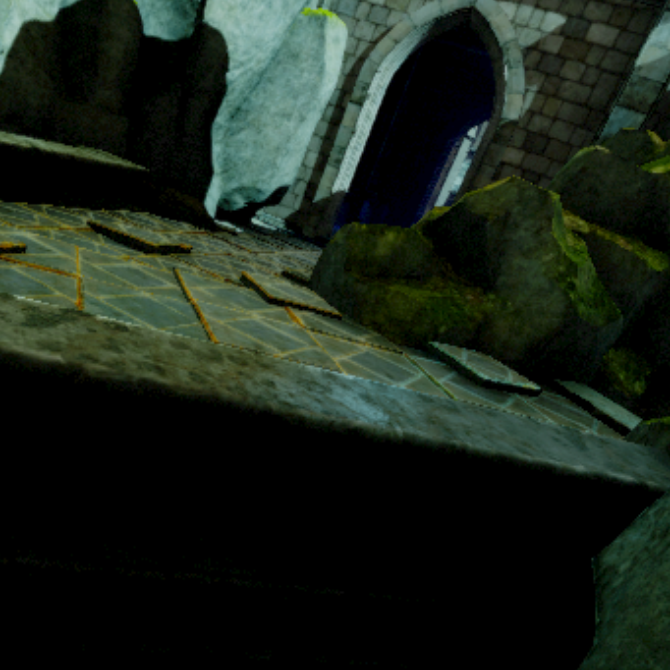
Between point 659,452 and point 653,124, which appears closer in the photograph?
point 659,452

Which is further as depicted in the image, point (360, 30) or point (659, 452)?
point (360, 30)

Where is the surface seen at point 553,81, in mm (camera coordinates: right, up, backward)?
(4007, 4686, -14056)

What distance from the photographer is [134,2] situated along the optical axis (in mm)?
10508

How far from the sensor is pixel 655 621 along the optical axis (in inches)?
82.0

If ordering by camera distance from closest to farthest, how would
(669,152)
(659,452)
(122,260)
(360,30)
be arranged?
(659,452), (122,260), (669,152), (360,30)

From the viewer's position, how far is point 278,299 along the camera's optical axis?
296 inches

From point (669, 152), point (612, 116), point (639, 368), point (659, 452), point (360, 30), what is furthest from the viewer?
point (360, 30)

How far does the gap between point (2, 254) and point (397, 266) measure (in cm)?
524

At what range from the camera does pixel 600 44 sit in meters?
13.8

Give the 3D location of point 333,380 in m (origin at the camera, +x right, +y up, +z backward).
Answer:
(-0.03, -0.27, -3.43)

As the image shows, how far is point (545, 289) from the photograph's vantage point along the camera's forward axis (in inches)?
345

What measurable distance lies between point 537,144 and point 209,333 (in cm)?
1064

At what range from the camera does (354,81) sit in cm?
1506

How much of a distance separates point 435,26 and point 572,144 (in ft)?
12.1

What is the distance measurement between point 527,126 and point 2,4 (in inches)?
388

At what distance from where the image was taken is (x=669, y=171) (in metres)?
10.8

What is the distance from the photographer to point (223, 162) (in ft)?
41.8

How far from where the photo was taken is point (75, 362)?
7.80 ft

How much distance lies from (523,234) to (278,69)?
19.8 feet

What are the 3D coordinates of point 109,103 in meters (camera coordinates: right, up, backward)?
(-3.75, 3.67, -10.55)

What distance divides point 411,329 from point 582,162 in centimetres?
442
